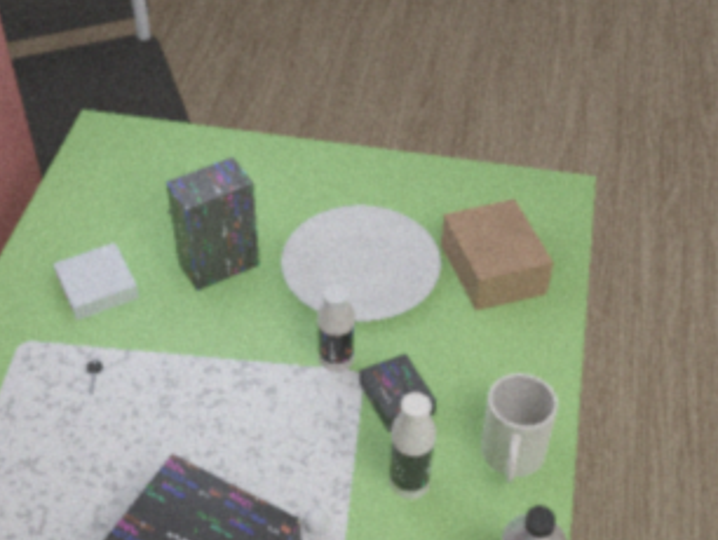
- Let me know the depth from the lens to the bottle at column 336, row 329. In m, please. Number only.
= 1.34
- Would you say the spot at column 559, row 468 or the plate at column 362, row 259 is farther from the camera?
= plate at column 362, row 259
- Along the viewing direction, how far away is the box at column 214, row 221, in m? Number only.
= 1.42
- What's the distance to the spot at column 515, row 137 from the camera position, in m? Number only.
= 2.94
